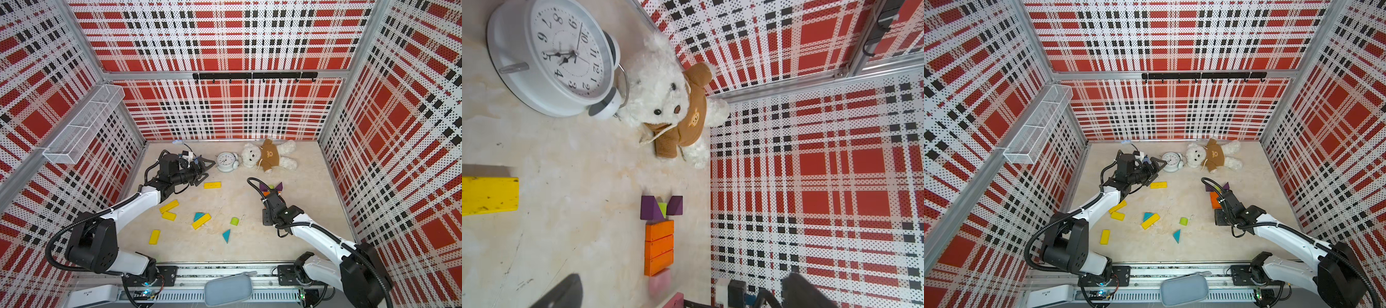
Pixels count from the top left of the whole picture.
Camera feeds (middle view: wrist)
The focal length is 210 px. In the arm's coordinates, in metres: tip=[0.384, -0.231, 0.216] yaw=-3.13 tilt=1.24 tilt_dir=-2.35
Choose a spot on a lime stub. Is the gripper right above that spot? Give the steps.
Lime stub: at (663, 209)
Going straight down, the gripper lands at: (473, 258)
Offset right in the image ≈ 0.280 m
Offset up in the image ≈ 0.057 m
Image right, in the arm's axes = (cos(yaw), sin(yaw)) = (cos(-3.13), sin(-3.13)) = (-1.000, -0.012)
Image up, in the arm's axes = (-sin(yaw), cos(yaw)) = (0.012, -1.000)
Move = offset right * image right + offset up * image up = 0.280 * (-1.000, -0.012) + 0.057 * (0.012, -1.000) = (-0.279, -0.060) m
Target = tip + move = (0.384, -0.231) + (-0.279, -0.060) = (0.105, -0.291) m
Length of the move = sqrt((-0.279)^2 + (-0.060)^2) = 0.285 m
Lined up (within 0.02 m)? 0.285 >= 0.02, so no
